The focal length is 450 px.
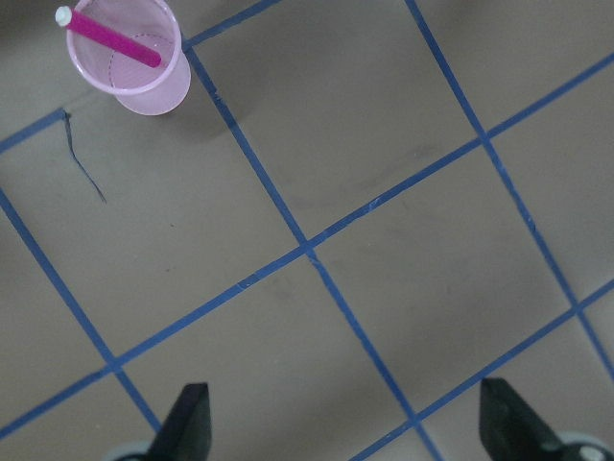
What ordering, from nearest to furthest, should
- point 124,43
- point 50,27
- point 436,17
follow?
point 124,43
point 50,27
point 436,17

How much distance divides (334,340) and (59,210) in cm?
32.2

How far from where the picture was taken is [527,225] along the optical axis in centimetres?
52.3

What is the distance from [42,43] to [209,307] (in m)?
0.318

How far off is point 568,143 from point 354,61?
0.271 meters

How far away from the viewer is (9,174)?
450 mm

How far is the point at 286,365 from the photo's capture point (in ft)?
1.623

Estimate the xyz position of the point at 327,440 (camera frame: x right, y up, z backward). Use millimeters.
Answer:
(21, -237, -504)

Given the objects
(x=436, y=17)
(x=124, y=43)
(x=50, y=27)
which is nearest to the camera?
(x=124, y=43)

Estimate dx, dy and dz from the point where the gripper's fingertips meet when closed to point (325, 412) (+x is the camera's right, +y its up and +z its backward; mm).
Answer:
(7, -147, -343)

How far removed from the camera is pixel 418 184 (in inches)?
19.84

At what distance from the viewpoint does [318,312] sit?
496mm

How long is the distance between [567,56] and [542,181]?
0.148 metres

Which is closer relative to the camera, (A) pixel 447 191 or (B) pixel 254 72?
(B) pixel 254 72

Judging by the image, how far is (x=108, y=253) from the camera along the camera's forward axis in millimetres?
466

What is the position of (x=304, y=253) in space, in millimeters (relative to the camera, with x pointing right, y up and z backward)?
(-5, -25, -492)

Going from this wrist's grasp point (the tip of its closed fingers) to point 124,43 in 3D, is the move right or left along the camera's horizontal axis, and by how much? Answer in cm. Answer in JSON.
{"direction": "left", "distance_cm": 16.5}

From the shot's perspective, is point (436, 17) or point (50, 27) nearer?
point (50, 27)

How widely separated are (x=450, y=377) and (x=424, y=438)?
0.251ft

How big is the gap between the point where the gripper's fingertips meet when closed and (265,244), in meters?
0.334

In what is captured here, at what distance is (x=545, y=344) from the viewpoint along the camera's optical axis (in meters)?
0.532

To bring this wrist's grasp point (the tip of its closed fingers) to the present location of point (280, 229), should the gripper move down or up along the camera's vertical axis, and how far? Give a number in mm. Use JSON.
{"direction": "up", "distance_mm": 59}

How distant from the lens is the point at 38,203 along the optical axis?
1.494 ft

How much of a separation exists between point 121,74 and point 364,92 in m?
0.255

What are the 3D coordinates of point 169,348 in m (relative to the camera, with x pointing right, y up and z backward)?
(-0.150, -0.126, -0.478)

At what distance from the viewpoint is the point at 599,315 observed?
540mm
